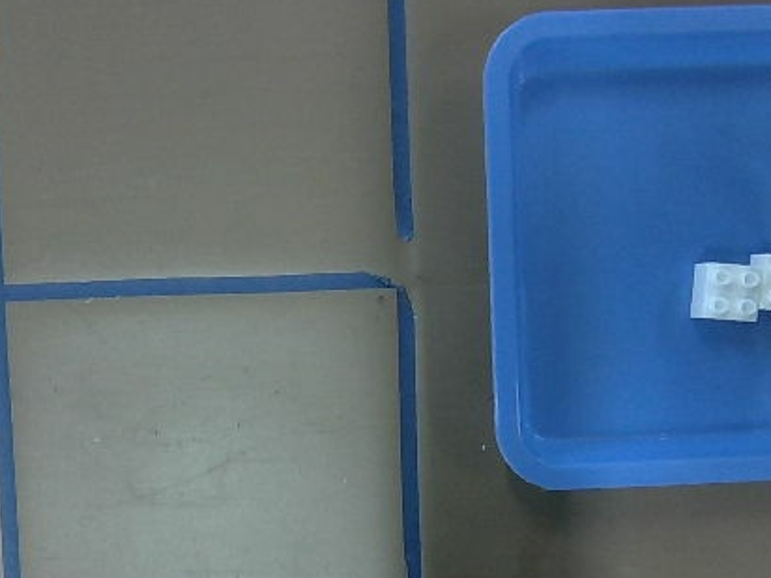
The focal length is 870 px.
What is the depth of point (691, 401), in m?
0.523
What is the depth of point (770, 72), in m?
0.509
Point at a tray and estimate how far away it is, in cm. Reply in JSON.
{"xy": [669, 139], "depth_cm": 51.1}
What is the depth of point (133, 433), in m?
0.518
